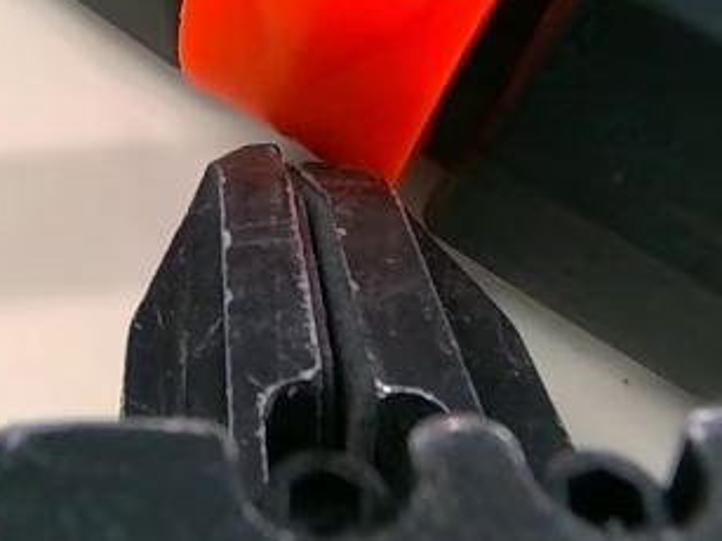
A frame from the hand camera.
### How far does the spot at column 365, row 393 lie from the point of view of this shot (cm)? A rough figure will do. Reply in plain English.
Close to 6 centimetres.

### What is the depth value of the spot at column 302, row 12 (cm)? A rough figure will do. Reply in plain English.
8 centimetres.

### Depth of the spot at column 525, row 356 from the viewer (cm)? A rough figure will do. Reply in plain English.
About 7 centimetres.

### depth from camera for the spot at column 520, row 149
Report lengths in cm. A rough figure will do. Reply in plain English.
About 8 centimetres.

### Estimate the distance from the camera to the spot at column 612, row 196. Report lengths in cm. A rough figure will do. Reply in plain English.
Depth: 8 centimetres.

